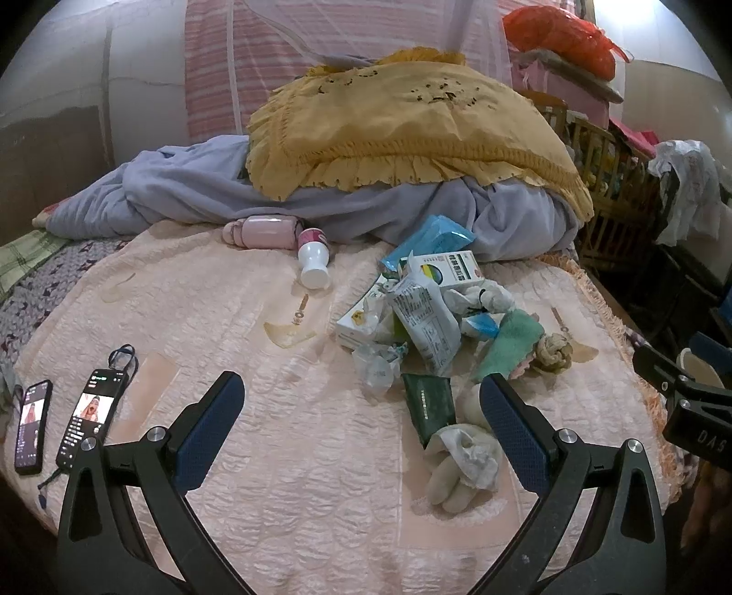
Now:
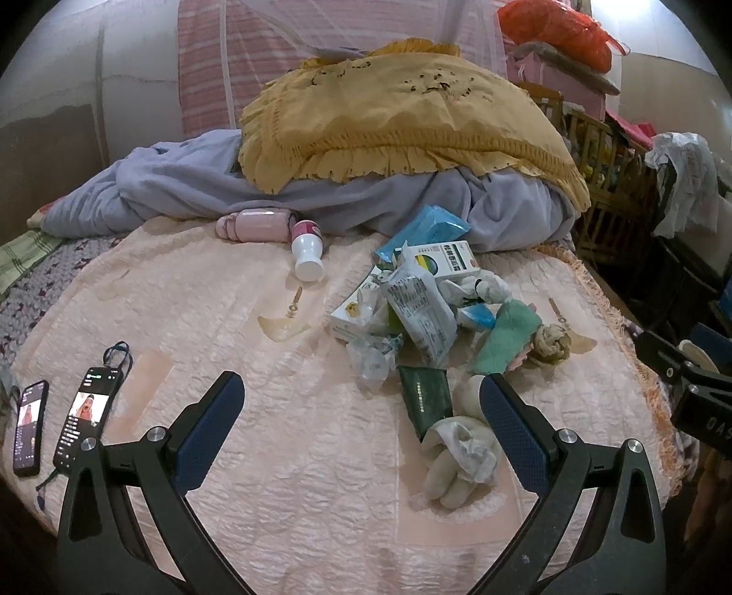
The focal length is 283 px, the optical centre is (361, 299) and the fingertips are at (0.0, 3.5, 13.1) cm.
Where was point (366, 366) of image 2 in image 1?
[371, 373]
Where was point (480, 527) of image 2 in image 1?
[481, 530]
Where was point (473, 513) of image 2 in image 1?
[474, 517]
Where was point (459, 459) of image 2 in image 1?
[461, 465]
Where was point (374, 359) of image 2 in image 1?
[379, 367]
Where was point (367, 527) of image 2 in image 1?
[370, 530]
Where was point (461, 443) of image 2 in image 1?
[463, 449]
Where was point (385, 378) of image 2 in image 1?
[390, 386]
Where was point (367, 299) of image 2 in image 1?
[373, 307]
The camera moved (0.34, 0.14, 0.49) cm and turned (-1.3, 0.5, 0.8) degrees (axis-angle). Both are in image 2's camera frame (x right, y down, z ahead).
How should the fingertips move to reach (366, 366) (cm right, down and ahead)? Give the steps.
In image 1: (371, 373)
Lens distortion: small
With the camera's turn undone = (371, 373) rotated by (1.3, -0.5, -0.8) degrees = (369, 366)
Shift in x = 369 - 366 = 3 px, too small to triangulate
Estimated depth ≈ 27.1 cm
Right of the camera ≈ 0.5 cm
Down from the camera ≈ 6.6 cm
Offset = (right, down, depth) - fingertips = (0.5, 6.6, 27.1) - (0.0, 3.5, 13.1) = (0.5, 3.1, 14.0) cm
Is that point where the fingertips would close? no
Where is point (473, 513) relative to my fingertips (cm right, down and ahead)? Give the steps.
In image 1: (474, 517)
Lens distortion: too large to triangulate
Estimated depth ≈ 15.9 cm
Right of the camera ≈ 8.7 cm
Down from the camera ≈ 16.6 cm
Offset = (right, down, depth) - fingertips = (8.7, 16.6, 15.9) - (0.0, 3.5, 13.1) = (8.7, 13.1, 2.8) cm
Is that point where the fingertips would close? no
